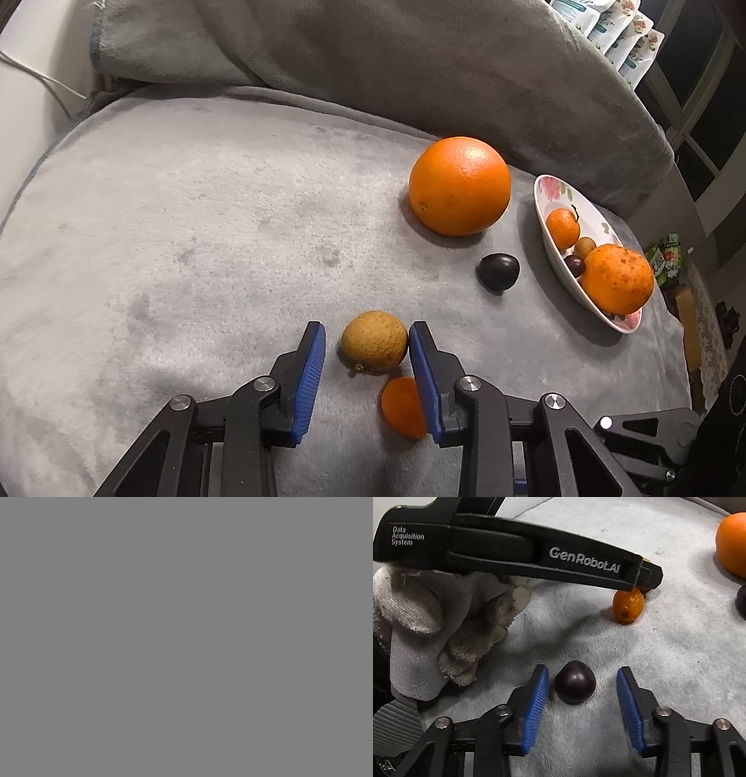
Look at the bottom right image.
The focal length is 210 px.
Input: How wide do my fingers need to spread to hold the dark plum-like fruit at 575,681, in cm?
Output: Maybe 2.6 centimeters.
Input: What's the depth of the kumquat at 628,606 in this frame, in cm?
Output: Roughly 14.4 centimeters.
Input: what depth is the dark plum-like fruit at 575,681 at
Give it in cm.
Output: Its depth is about 11.4 centimeters.
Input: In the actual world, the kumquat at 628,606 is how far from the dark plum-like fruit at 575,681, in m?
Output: Looks like 0.065 meters.
